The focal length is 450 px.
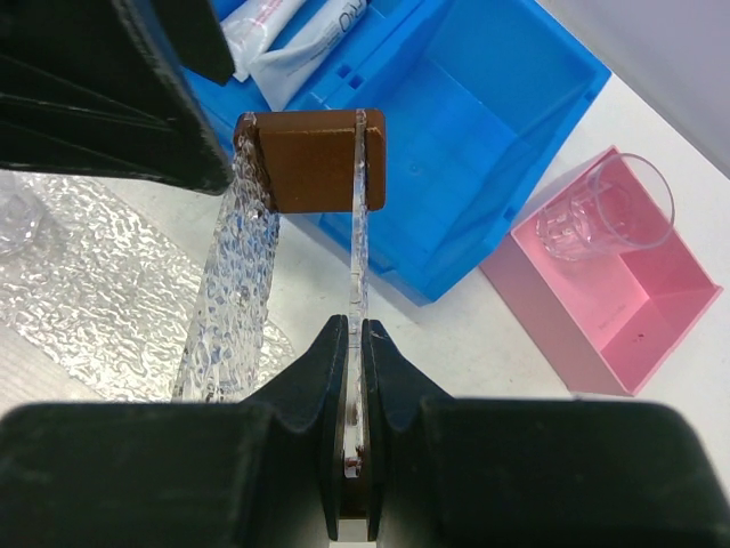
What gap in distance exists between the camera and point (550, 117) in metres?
0.395

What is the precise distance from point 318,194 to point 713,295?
37.5 centimetres

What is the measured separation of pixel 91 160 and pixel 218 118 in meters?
0.207

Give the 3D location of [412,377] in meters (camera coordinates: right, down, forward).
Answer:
(0.010, 0.022, 0.093)

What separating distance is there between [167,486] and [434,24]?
16.31 inches

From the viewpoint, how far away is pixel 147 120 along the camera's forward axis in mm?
131

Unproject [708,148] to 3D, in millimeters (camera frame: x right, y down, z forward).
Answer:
(433, -154, 555)

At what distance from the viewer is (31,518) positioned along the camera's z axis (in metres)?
0.028

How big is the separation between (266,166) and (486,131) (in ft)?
0.951

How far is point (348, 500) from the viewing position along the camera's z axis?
0.316ft

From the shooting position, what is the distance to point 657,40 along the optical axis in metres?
0.501

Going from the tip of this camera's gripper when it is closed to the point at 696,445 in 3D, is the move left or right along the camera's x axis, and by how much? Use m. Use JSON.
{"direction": "right", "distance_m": 0.027}

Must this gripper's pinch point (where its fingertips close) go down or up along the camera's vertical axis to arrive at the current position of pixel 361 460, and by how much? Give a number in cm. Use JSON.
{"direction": "down", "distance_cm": 2.3}

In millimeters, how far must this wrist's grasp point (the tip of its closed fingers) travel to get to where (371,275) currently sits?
247

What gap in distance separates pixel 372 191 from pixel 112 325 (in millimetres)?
230

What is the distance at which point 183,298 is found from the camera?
0.351 meters

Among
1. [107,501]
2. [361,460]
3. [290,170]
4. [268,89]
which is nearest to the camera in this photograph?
[107,501]

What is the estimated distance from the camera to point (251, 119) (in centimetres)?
22.0

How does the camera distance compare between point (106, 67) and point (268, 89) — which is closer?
point (106, 67)

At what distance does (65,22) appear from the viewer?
0.345 ft

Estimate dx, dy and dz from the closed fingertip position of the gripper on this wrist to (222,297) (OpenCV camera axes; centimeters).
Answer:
(-5.0, -0.9, 2.0)

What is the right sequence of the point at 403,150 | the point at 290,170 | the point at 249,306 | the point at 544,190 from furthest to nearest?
the point at 544,190
the point at 403,150
the point at 290,170
the point at 249,306

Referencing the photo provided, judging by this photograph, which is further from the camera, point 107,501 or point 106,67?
point 106,67

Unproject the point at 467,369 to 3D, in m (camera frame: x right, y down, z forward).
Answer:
(0.094, 0.087, 0.403)

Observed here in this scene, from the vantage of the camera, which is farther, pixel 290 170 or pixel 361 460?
pixel 290 170

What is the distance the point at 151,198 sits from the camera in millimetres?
359

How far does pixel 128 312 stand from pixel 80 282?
1.61 inches
